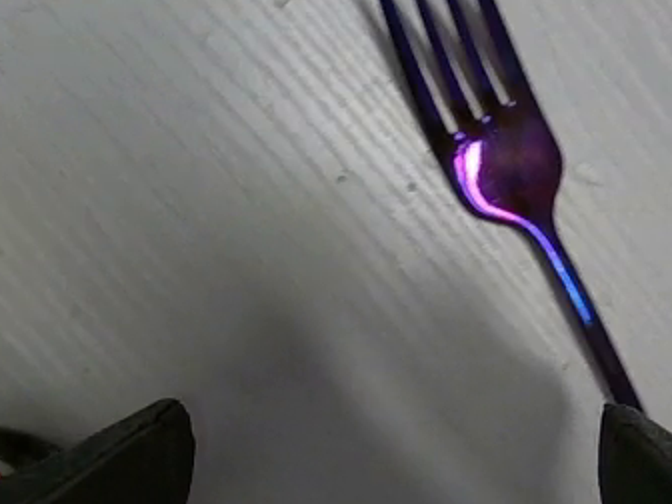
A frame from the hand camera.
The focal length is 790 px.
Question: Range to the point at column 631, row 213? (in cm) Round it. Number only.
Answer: 16

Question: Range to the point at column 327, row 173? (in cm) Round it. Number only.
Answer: 16

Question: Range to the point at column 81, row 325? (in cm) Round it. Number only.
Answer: 16

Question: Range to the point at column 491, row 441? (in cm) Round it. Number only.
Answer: 16

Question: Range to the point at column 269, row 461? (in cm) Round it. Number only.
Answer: 16

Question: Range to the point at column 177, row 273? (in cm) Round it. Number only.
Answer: 16

